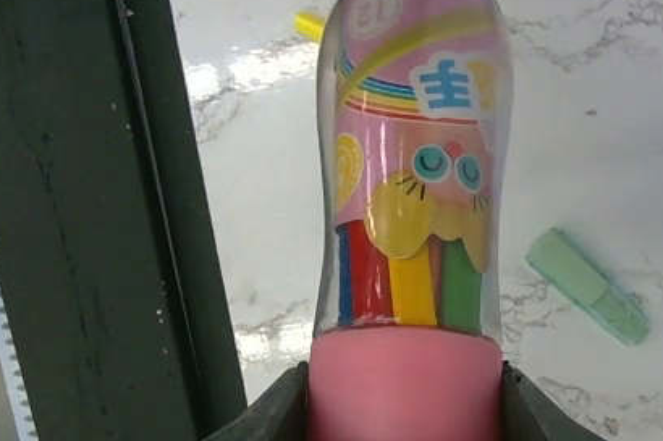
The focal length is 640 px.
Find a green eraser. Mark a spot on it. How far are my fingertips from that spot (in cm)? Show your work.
Where the fingertips would meet: at (404, 388), depth ~ 14.9 cm
Green eraser: at (557, 259), depth ~ 36.2 cm
Ahead = object depth - fingertip depth = 36.2 - 14.9 = 21.3 cm
Right of the fingertips ~ 8.4 cm
Down from the fingertips ~ -4.4 cm
Distance = sqrt(ahead**2 + right**2 + down**2) = sqrt(21.3**2 + 8.4**2 + (-4.4)**2) = 23.3 cm
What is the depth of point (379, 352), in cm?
12.3
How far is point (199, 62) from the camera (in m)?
0.38
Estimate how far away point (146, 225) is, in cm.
39.8
